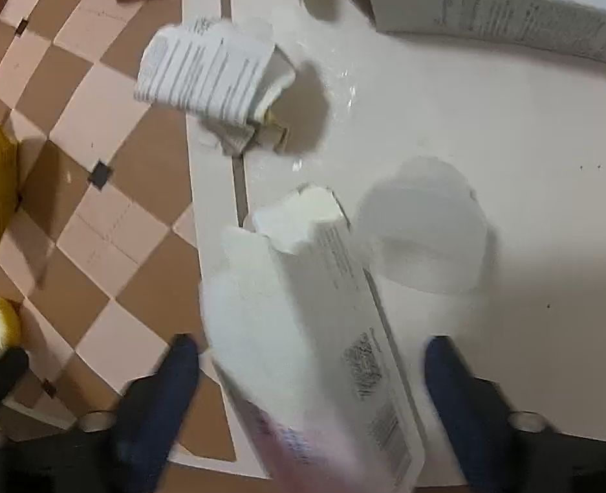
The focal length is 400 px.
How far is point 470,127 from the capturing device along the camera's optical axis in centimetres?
11.9

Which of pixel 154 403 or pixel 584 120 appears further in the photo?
pixel 584 120

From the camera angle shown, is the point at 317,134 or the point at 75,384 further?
the point at 75,384

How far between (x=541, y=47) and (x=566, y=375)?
11.7cm

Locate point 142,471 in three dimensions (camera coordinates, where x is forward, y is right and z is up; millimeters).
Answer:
(68, -33, -47)

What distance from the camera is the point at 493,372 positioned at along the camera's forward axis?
0.410ft

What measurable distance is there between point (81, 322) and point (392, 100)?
0.176m

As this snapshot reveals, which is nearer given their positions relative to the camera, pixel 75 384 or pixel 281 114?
pixel 281 114

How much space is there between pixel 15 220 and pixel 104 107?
97mm

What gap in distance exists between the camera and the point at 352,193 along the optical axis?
0.133m

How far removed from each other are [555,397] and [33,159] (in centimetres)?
27.1

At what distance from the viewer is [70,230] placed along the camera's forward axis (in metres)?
0.175

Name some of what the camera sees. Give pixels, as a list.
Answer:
- torn white carton (319, 369)

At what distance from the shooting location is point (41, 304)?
0.622 feet

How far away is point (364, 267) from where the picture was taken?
13.4 centimetres

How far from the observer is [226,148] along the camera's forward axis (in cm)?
14.5

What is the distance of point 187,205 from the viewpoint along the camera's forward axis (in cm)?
15.3

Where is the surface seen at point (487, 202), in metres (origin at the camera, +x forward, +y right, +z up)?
(0.120, 0.060, 0.014)
